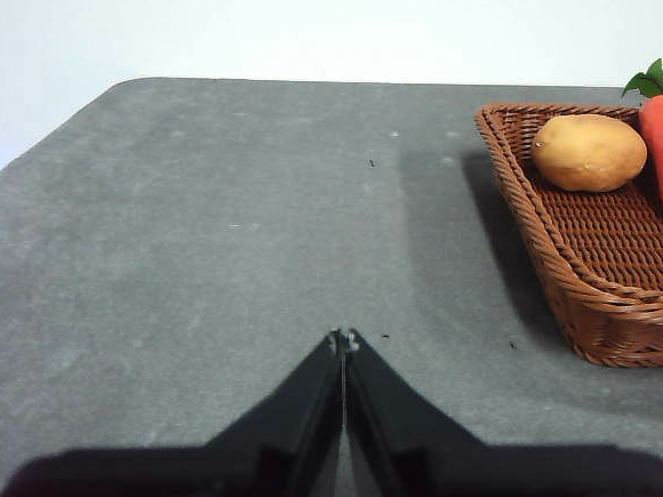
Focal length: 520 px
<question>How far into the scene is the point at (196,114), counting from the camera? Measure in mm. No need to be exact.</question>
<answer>~599 millimeters</answer>
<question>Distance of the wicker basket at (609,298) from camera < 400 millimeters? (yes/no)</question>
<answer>yes</answer>
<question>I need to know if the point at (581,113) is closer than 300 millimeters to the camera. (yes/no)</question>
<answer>no</answer>
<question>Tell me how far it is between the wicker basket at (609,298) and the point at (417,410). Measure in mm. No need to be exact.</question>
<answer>~186 millimeters</answer>
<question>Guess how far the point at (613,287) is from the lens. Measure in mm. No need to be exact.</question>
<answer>~239 millimeters</answer>
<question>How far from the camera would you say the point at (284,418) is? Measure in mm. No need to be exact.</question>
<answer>~87 millimeters</answer>
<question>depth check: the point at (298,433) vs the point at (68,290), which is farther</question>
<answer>the point at (68,290)</answer>
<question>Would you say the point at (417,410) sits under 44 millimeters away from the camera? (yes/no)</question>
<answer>no</answer>
